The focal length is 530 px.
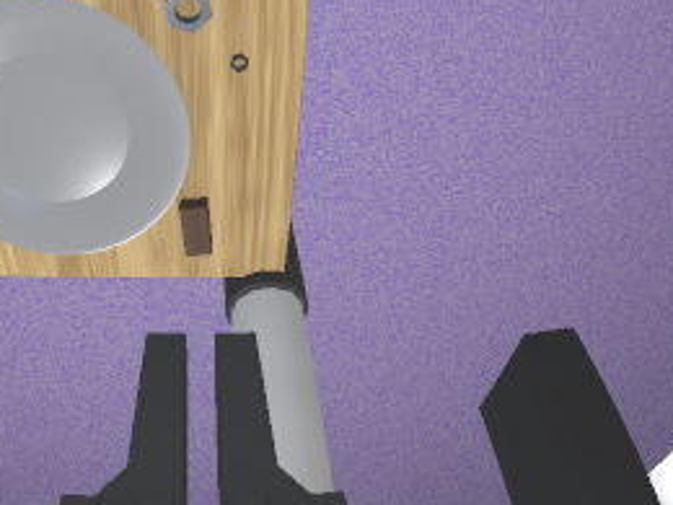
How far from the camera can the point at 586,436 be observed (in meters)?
1.81

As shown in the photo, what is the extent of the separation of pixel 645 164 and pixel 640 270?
604 millimetres

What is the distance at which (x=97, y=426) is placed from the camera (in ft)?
6.86

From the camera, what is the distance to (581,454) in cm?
174.4

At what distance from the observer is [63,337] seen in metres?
1.68

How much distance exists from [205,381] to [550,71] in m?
1.61

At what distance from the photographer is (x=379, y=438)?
2.54 meters

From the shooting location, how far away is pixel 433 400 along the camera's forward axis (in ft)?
7.81

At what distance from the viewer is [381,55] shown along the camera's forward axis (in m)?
1.24

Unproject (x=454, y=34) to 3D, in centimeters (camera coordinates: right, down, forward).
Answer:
(31.6, -53.0, 123.9)

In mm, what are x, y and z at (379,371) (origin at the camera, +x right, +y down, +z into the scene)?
(184, 481, 2125)

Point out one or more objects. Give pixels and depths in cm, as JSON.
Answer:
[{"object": "block", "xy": [195, 226], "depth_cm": 47.1}, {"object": "plate", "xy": [50, 125], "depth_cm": 38.6}, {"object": "nut", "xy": [192, 22], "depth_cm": 35.0}]

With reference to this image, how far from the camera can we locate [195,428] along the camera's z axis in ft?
7.21

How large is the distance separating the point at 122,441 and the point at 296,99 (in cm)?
224.8
